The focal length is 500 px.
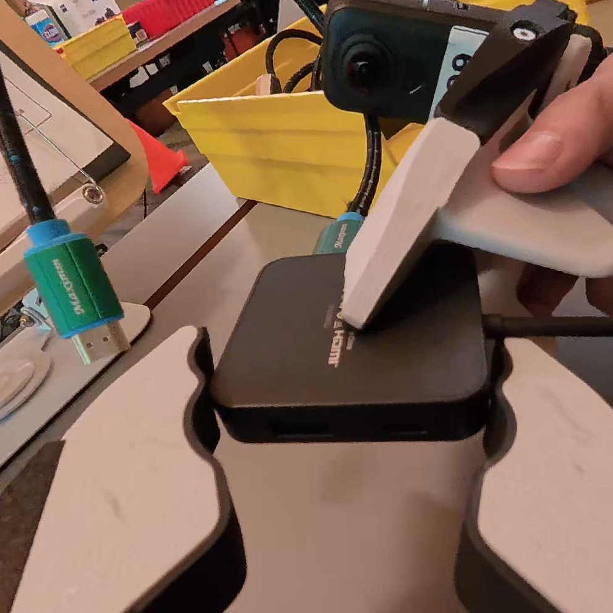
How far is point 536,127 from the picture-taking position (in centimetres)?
13.0

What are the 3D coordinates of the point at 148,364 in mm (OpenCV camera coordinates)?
(-33, 14, 111)

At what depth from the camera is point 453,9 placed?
0.687 ft

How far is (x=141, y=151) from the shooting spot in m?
0.388

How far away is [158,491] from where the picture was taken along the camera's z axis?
77 mm

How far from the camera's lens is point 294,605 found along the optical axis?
0.581 feet

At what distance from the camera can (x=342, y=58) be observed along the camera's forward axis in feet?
0.724

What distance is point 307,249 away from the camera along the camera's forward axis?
0.396m

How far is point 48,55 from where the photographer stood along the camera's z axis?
0.379 meters

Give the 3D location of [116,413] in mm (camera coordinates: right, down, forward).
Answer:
(-35, 21, 96)

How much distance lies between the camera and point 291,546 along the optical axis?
0.198m
